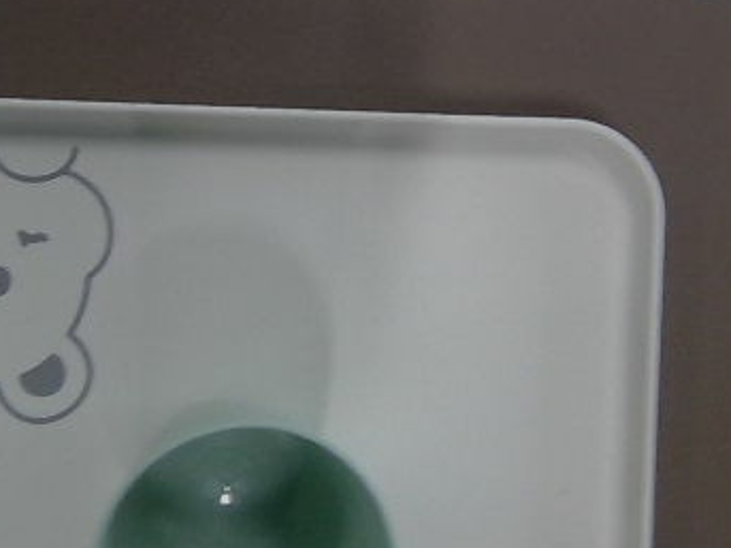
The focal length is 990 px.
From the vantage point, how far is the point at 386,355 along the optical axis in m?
0.338

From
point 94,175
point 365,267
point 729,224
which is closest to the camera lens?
point 94,175

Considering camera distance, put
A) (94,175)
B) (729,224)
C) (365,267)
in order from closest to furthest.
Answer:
(94,175) → (365,267) → (729,224)

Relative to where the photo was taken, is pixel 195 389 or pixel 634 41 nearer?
pixel 195 389

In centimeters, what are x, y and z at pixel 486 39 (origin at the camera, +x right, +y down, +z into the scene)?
(4.1, -8.0, 33.9)

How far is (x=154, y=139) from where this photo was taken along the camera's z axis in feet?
1.035

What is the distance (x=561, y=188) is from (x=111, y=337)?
160 mm

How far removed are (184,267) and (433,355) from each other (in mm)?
89

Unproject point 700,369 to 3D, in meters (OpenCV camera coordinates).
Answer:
(0.115, 0.033, 0.363)

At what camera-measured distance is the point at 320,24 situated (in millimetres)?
326

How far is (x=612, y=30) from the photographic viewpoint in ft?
1.143

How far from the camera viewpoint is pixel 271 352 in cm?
33.0

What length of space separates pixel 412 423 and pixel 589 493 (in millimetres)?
67

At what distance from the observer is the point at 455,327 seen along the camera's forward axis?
1.122 feet

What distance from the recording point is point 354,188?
331 millimetres

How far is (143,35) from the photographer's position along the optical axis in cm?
31.4

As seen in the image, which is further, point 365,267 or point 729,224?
point 729,224

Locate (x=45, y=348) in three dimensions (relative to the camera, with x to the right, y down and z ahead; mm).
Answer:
(-104, 25, 314)

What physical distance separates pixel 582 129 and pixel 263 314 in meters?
0.124

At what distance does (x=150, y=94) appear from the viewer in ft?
1.036

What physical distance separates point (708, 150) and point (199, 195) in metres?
0.179

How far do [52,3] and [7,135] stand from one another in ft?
0.151

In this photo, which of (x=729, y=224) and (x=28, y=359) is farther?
(x=729, y=224)
